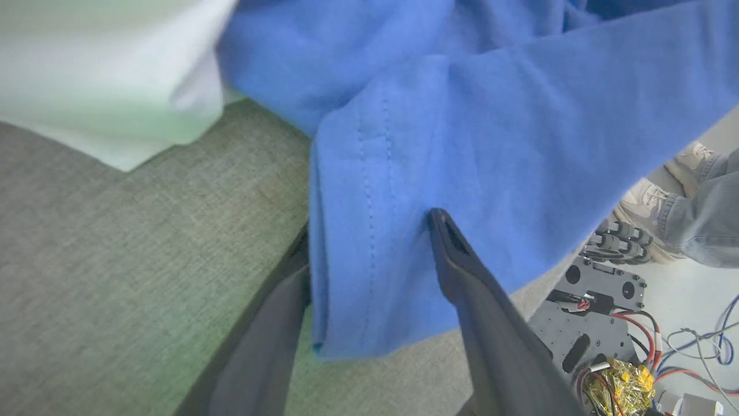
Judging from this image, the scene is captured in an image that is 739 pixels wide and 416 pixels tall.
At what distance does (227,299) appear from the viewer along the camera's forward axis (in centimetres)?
8.9

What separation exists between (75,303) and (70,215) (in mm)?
25

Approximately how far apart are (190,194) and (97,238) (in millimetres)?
28

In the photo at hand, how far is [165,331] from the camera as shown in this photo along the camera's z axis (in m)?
0.083

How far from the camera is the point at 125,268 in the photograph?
0.080m

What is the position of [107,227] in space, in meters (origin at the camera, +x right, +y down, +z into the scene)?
(-0.076, 0.009, 0.079)

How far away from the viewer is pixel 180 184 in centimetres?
8.5

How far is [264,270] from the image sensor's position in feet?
0.302

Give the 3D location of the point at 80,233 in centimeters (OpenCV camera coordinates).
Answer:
(-8.2, 1.1, 7.7)

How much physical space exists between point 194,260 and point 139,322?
2.4 cm

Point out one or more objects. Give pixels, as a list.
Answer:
- garment (462, 116)

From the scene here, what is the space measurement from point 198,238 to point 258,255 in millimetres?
19

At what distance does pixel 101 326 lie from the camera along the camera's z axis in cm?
7.8

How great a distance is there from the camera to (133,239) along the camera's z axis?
0.081 meters

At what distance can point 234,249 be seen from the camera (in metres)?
0.090
